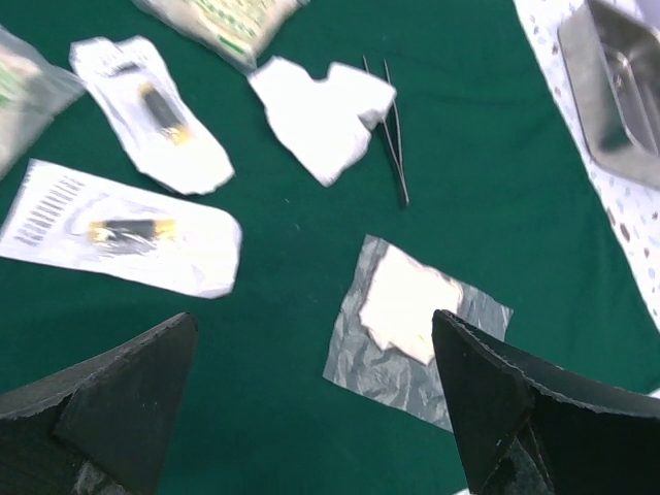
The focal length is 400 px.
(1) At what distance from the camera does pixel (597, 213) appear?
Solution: Approximately 40.5 centimetres.
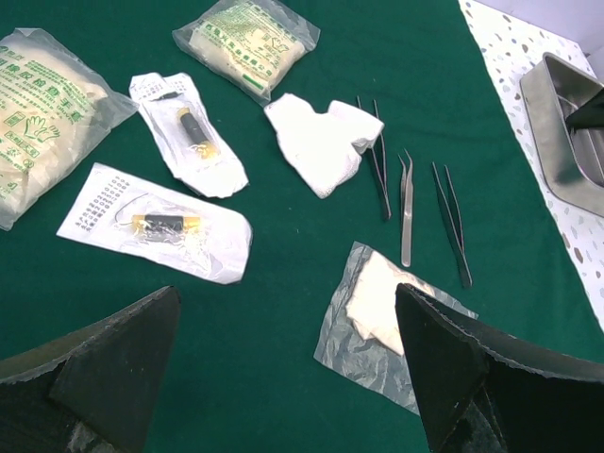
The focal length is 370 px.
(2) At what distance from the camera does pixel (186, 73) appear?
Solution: Approximately 30.3 centimetres.
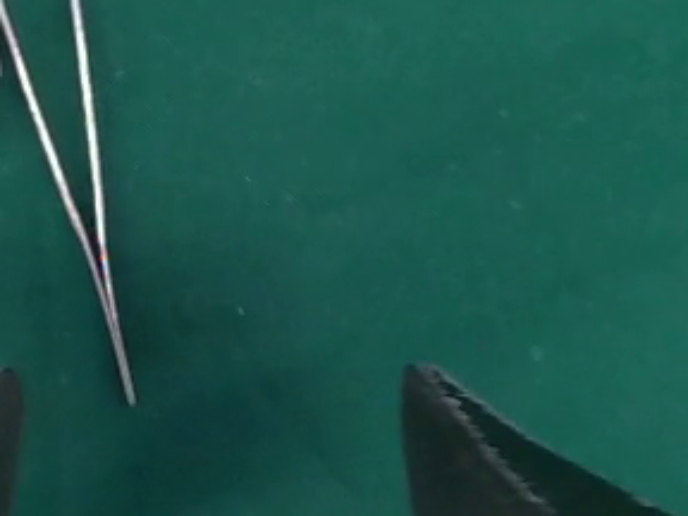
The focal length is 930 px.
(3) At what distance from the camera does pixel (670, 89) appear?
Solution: Approximately 21.4 centimetres.
